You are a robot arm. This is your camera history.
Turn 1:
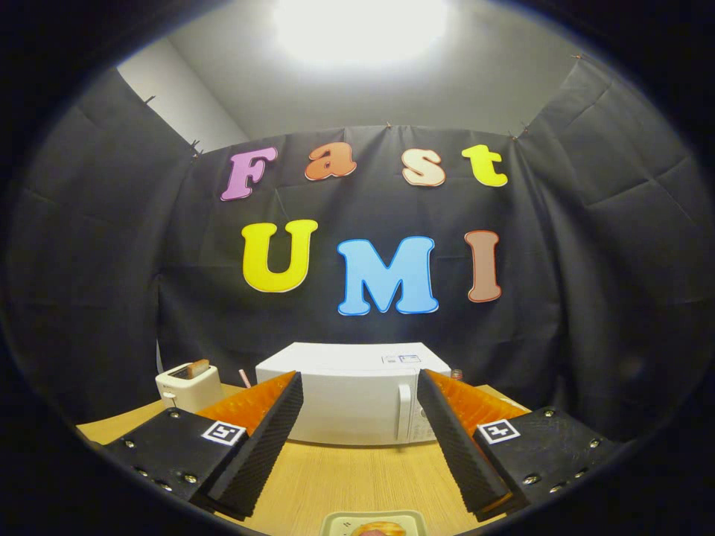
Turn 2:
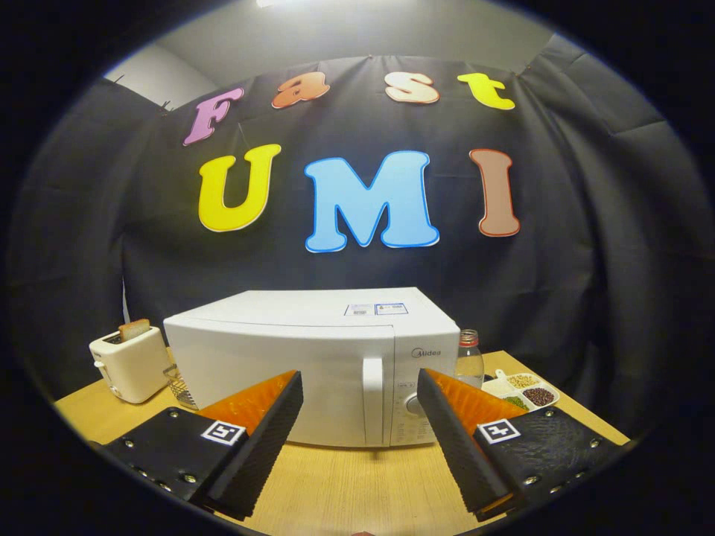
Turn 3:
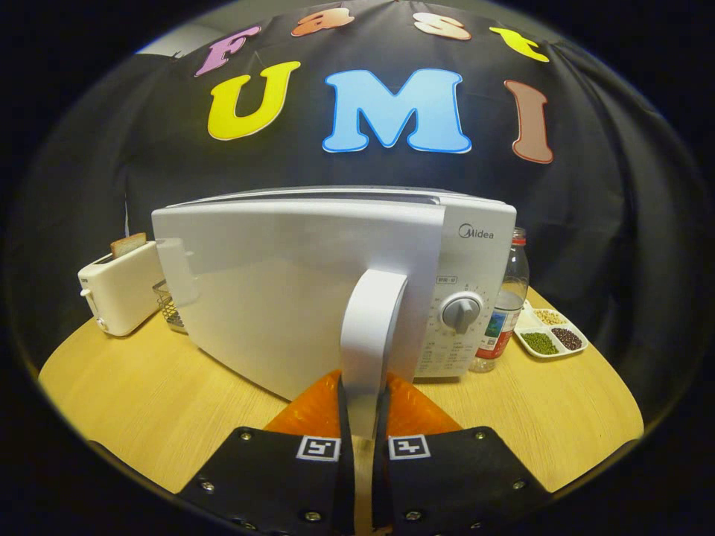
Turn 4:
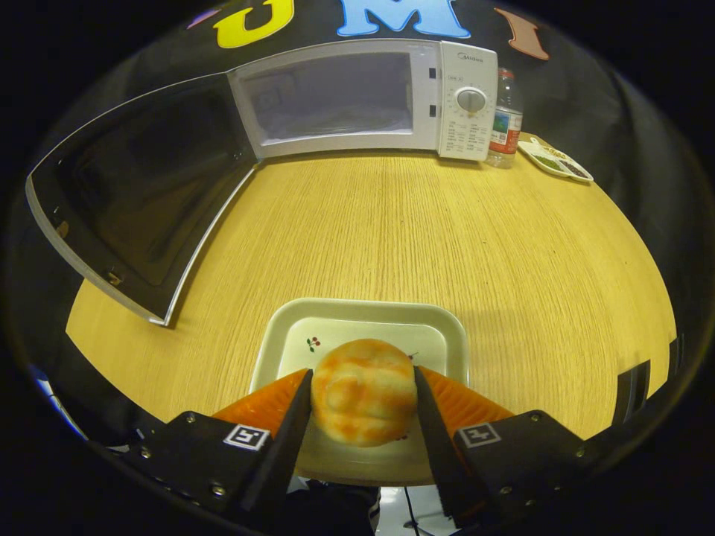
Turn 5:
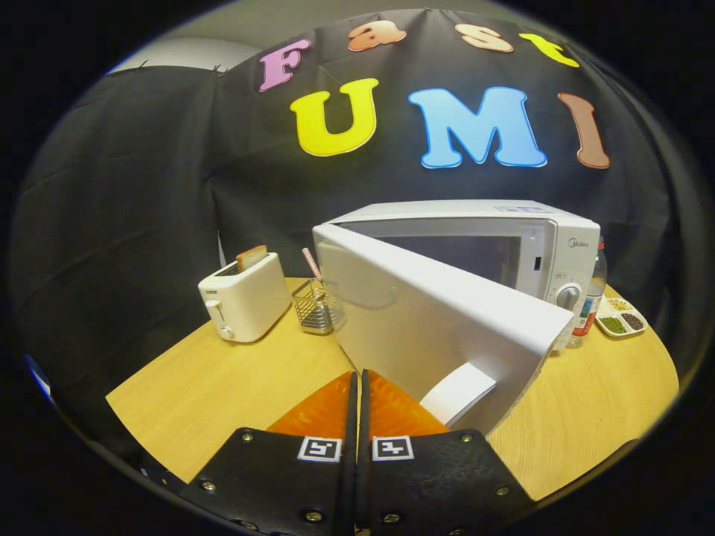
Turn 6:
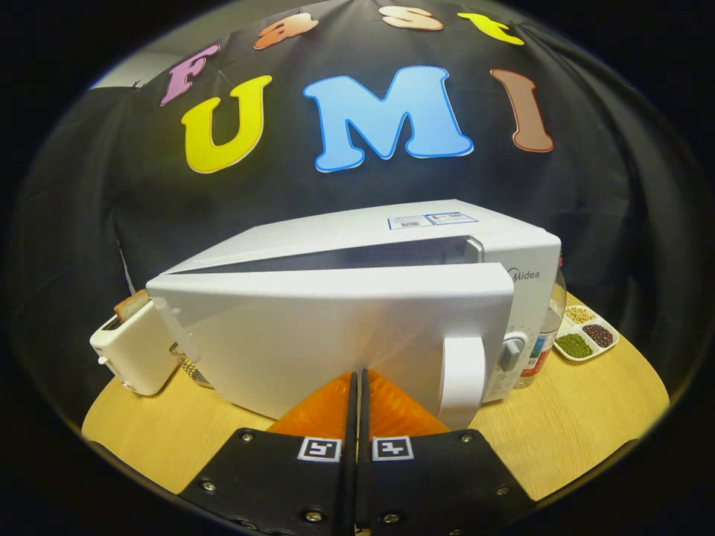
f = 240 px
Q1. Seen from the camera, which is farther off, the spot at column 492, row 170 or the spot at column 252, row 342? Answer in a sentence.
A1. I think the spot at column 492, row 170.

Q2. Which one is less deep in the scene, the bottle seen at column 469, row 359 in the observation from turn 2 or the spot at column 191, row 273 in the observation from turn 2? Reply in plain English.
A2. The bottle seen at column 469, row 359 in the observation from turn 2.

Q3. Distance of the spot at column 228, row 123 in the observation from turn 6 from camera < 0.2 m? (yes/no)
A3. no

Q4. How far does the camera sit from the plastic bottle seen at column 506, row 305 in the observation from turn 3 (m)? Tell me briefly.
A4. Looks like 0.228 m.

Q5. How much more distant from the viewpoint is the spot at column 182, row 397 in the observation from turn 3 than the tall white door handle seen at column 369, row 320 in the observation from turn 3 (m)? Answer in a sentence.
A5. Depth difference is 0.103 m.

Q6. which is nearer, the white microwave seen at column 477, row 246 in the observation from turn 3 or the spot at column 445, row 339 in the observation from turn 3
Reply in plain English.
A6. Going with the white microwave seen at column 477, row 246 in the observation from turn 3.

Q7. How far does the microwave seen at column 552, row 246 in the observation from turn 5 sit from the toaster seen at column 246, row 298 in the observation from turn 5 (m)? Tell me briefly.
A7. 0.528 m

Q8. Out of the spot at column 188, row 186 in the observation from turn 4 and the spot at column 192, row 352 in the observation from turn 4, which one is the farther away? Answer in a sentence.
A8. The spot at column 188, row 186 in the observation from turn 4 is further away.

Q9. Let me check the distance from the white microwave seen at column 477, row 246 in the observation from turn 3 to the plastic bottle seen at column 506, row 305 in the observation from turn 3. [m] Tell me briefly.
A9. Approximately 0.105 m.

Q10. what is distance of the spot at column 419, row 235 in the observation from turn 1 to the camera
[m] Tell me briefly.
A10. About 0.857 m from the camera.

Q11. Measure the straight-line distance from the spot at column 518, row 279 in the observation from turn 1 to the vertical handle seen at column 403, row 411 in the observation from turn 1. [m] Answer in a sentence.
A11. It comes to 0.705 m.

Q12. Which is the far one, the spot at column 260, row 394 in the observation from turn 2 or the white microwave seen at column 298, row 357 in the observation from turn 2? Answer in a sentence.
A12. It's the white microwave seen at column 298, row 357 in the observation from turn 2.

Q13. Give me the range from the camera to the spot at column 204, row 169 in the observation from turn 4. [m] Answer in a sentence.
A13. I'd say 0.246 m.

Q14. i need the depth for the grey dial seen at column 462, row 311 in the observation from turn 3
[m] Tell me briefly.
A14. 0.200 m, roughly.

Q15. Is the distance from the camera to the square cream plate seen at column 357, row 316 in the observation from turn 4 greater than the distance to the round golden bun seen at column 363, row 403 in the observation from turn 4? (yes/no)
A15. yes

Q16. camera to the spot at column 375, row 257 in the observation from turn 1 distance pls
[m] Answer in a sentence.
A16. That's 0.857 m.

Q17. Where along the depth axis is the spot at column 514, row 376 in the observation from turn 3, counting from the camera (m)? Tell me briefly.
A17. Roughly 0.254 m.

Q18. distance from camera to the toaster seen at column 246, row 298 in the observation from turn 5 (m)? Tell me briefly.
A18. Roughly 0.457 m.

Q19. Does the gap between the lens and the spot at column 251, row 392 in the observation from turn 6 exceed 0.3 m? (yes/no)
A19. no

